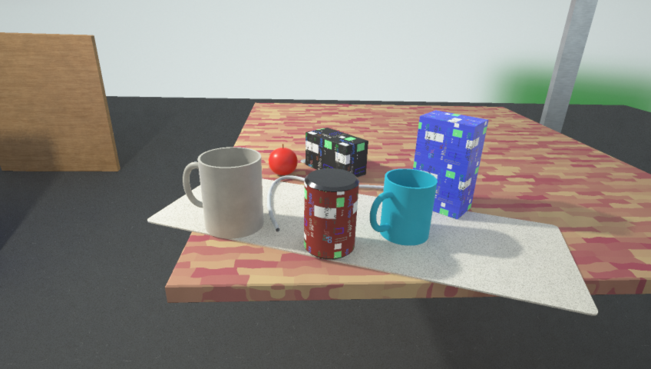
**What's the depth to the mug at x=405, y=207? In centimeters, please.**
55.1 centimetres

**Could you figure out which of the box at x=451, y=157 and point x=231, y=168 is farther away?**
the box at x=451, y=157

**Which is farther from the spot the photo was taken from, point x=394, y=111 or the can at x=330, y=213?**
point x=394, y=111

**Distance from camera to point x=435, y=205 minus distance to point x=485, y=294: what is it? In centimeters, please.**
15.7 centimetres

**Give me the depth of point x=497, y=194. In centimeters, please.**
76.2 centimetres

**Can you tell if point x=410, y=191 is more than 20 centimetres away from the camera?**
yes

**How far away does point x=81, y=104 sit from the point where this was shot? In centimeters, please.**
244.1 centimetres

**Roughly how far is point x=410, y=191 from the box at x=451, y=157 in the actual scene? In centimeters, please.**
13.4 centimetres

